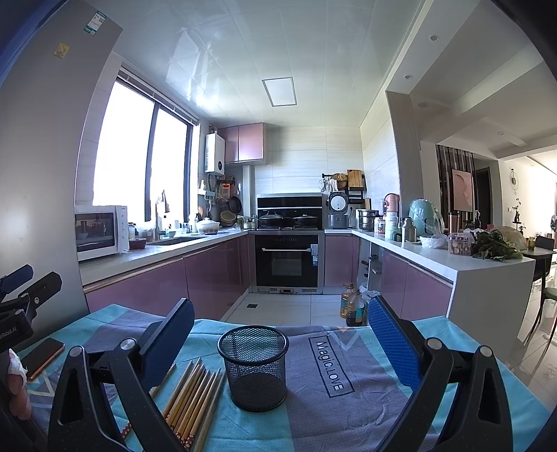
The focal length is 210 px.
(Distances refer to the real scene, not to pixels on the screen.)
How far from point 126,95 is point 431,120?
3.573 meters

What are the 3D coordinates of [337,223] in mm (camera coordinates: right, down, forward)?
(692, -208, 2516)

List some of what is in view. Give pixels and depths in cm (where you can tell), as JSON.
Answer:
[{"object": "oven", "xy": [287, 259], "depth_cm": 254.8}, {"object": "phone", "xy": [42, 358]}]

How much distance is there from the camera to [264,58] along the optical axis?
1.289 m

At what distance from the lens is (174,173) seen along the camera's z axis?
2.154 meters

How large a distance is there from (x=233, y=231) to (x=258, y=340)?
2.175 m

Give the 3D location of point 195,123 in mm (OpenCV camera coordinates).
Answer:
(-1061, -1480, 2260)

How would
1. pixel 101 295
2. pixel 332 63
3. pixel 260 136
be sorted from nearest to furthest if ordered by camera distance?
1. pixel 101 295
2. pixel 332 63
3. pixel 260 136

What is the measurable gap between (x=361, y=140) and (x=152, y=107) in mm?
2777

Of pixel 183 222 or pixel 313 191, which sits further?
pixel 313 191

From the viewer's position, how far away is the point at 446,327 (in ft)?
1.150

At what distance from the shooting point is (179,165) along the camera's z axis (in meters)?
2.241

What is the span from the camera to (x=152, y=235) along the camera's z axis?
1.520m

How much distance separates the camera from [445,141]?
2.496 m

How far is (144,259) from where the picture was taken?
0.859 meters

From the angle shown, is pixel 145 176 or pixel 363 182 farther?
pixel 363 182

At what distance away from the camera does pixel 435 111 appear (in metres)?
1.817

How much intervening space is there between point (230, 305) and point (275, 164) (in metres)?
2.041
